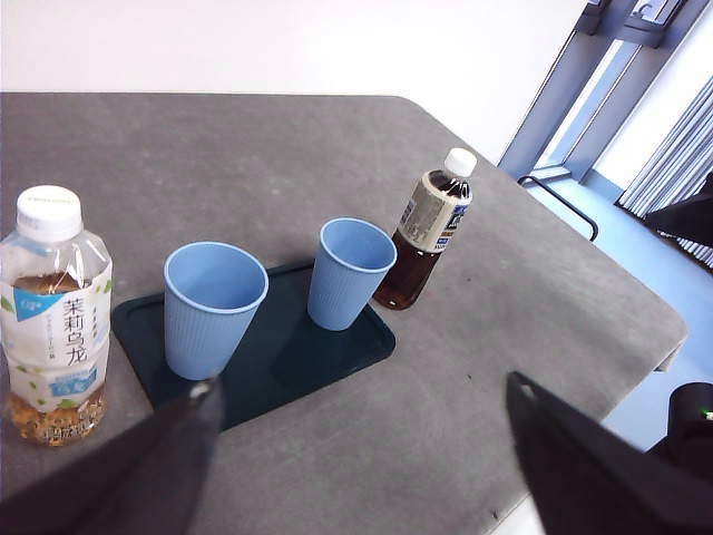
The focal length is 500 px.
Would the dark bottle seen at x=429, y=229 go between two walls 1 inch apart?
No.
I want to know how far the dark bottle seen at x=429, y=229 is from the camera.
Looks like 21.9 inches.
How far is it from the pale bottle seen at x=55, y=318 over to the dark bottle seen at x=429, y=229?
Straight line: 14.4 inches.
